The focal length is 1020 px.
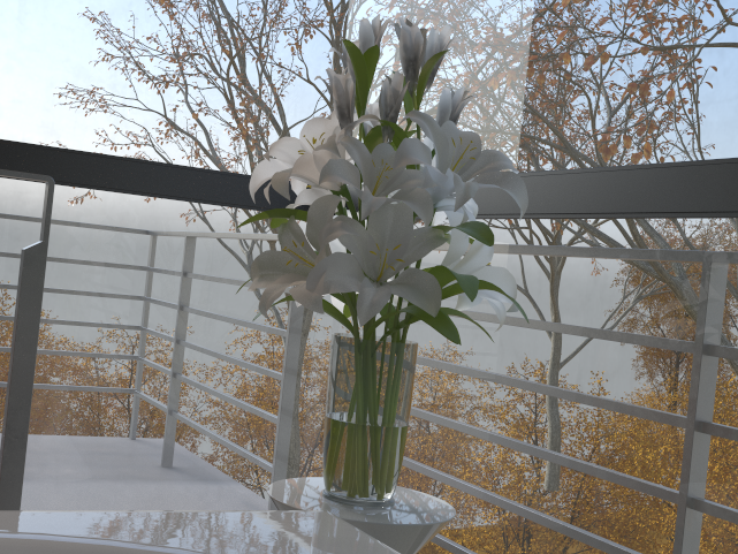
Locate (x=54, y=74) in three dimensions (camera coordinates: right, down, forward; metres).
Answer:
(-1.54, -1.00, 4.89)

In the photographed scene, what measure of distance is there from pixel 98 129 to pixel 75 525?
401 cm

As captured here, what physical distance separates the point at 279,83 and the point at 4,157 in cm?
319

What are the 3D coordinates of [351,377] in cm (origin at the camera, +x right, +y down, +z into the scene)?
(-3, 16, 160)

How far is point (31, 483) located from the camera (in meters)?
7.27

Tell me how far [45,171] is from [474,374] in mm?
4247

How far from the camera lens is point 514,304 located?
162 centimetres

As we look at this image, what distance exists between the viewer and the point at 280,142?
1.63 m

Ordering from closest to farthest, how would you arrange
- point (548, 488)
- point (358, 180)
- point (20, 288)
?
1. point (358, 180)
2. point (20, 288)
3. point (548, 488)

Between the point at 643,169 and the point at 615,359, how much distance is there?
2081mm

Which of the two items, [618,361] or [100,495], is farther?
[100,495]

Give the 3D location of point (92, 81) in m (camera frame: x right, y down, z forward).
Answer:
(-1.36, -0.97, 4.94)

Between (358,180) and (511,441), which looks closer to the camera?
(358,180)

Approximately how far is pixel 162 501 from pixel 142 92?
3625 millimetres

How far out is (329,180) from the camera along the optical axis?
1487mm

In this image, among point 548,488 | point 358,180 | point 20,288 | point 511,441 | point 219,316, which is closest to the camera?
point 358,180

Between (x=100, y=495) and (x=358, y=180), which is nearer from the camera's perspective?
(x=358, y=180)

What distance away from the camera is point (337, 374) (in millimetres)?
1618

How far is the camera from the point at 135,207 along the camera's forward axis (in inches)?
200

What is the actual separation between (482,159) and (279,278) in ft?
1.19

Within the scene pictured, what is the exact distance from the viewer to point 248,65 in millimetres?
5423

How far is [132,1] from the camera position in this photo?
5.11 meters

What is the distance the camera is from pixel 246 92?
19418 millimetres
